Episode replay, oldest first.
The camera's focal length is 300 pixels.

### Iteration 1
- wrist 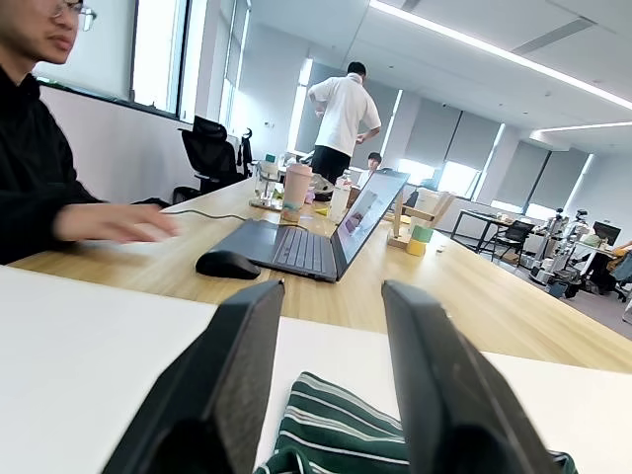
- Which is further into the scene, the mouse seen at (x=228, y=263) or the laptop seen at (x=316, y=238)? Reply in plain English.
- I think the laptop.
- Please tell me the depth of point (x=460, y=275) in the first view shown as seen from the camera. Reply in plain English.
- The camera is 78.6 centimeters from point (x=460, y=275) in the first view shown.
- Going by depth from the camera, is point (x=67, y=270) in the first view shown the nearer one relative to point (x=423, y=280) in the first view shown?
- yes

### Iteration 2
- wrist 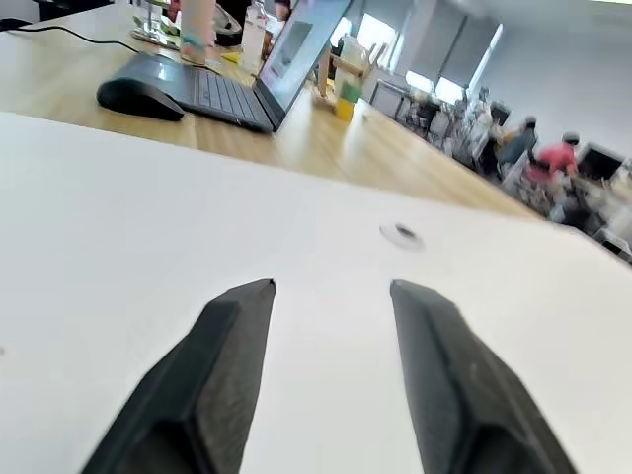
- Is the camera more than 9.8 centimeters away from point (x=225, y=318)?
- no
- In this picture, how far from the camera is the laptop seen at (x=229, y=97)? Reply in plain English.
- Estimated at 51.9 centimeters.
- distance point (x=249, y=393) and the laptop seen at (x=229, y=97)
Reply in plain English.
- ~56.3 centimeters
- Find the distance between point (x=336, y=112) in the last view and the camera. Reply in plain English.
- About 79.4 centimeters from the camera.
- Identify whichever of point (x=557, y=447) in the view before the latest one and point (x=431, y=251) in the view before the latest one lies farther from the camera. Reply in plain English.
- Point (x=431, y=251) in the view before the latest one is farther.
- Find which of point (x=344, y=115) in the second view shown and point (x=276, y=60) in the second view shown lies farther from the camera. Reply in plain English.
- It would be point (x=344, y=115) in the second view shown.
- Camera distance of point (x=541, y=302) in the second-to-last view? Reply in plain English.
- 73.0 centimeters, roughly.
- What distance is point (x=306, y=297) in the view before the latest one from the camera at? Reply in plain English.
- Roughly 44.6 centimeters.
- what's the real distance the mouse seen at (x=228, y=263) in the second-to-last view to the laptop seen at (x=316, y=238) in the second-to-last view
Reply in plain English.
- Just about 34.1 centimeters.
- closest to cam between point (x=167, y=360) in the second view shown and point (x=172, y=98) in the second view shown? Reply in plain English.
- Looks like point (x=167, y=360) in the second view shown.
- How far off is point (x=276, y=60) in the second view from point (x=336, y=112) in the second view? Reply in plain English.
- Straight line: 21.4 centimeters.
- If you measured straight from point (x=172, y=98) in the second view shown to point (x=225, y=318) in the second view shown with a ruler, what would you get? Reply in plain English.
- Somewhere around 44.9 centimeters.
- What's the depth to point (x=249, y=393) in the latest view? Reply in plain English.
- Close to 7.4 centimeters.
